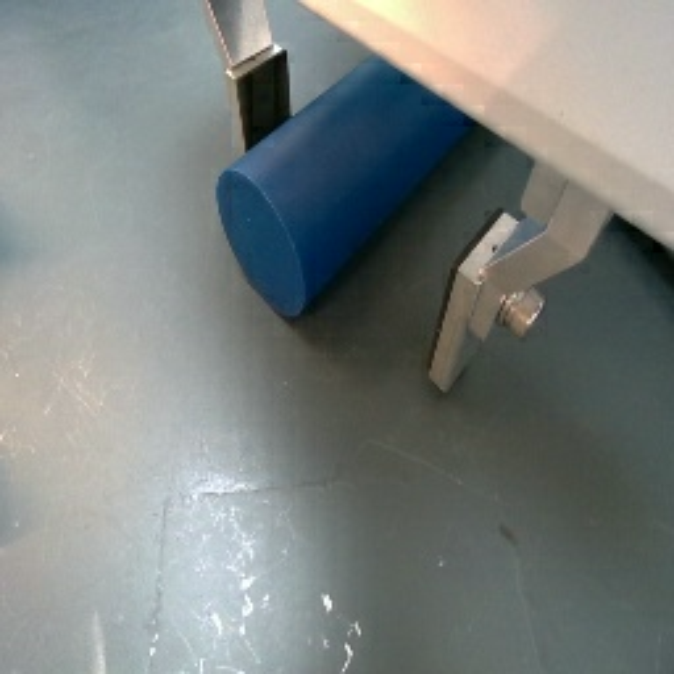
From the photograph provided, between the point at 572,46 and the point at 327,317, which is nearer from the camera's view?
the point at 572,46

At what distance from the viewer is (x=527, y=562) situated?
0.111 m

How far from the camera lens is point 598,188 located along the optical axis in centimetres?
6.2

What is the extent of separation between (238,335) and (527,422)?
96mm

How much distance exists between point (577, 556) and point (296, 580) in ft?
0.254

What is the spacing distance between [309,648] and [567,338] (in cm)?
11.4

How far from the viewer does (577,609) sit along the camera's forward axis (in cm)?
10.6

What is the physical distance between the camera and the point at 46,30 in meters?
0.219

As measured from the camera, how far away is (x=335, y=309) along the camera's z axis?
145mm

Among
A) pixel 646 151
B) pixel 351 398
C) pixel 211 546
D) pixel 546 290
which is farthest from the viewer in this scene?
pixel 546 290

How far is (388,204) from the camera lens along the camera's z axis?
5.45 inches

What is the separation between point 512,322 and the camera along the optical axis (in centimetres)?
10.5

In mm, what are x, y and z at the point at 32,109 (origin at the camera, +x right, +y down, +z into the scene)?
(-138, -80, 190)

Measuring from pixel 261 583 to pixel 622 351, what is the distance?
13.2 centimetres

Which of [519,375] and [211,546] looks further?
[519,375]

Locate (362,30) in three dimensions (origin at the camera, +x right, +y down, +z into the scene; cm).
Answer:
(0.6, -4.4, 7.8)

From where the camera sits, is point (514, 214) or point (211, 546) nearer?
point (211, 546)

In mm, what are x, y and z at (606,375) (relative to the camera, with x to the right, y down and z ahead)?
(93, 10, 137)

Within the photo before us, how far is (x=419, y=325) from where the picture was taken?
14.4 centimetres

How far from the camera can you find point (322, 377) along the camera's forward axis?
0.134 m

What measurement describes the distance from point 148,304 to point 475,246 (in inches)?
4.27

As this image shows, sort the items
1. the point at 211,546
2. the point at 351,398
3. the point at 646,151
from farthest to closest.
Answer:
the point at 351,398 > the point at 211,546 > the point at 646,151

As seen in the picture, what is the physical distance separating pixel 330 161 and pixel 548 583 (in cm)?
10.7
